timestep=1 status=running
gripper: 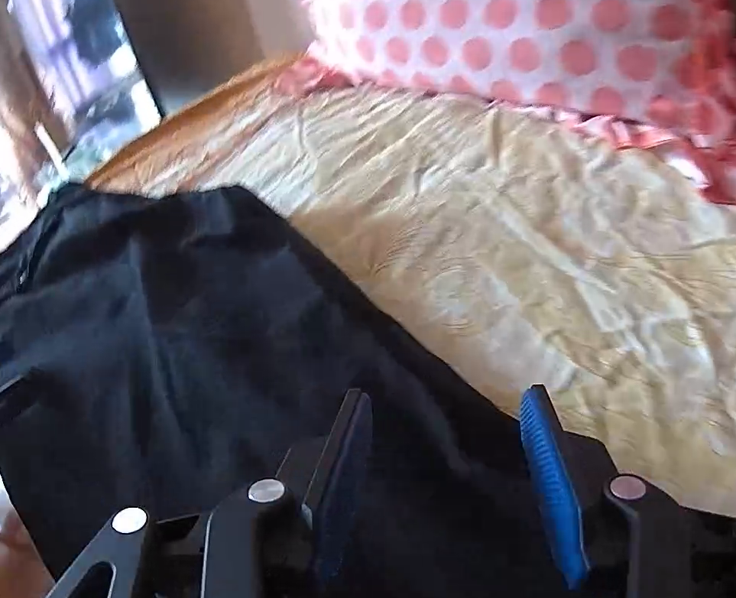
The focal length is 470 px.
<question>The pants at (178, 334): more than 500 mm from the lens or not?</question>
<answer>no</answer>
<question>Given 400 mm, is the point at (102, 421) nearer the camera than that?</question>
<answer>yes</answer>
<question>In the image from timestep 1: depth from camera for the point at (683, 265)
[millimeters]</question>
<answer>about 214 mm</answer>
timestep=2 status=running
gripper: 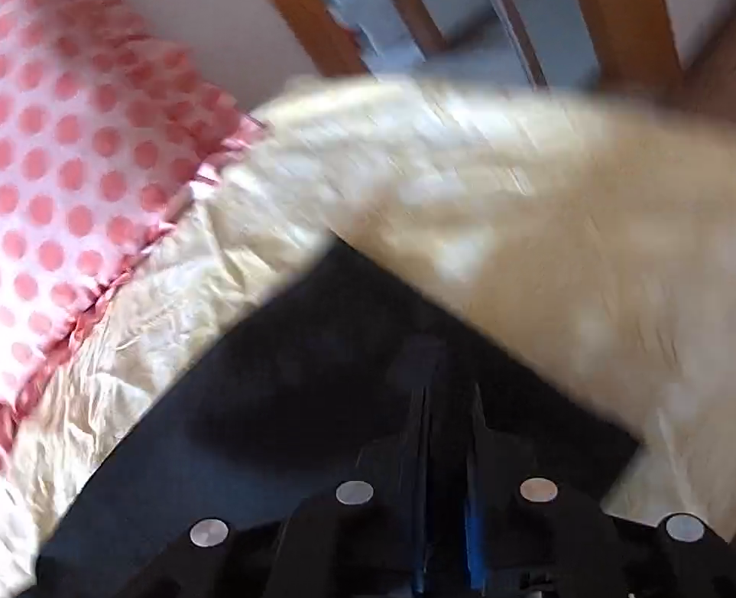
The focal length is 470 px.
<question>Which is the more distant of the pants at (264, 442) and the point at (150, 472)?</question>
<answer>the point at (150, 472)</answer>
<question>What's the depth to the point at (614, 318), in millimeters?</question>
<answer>about 139 mm</answer>
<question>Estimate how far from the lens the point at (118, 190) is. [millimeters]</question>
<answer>about 381 mm</answer>
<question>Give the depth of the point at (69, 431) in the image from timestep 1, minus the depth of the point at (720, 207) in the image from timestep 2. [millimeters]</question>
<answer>115 mm</answer>
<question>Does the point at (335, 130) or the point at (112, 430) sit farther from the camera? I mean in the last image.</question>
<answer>the point at (335, 130)</answer>
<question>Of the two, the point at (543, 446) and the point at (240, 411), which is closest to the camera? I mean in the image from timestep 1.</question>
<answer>the point at (543, 446)</answer>
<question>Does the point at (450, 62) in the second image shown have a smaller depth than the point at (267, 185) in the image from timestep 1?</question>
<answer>no</answer>
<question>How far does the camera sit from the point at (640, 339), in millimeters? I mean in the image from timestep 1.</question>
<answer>about 197 mm</answer>
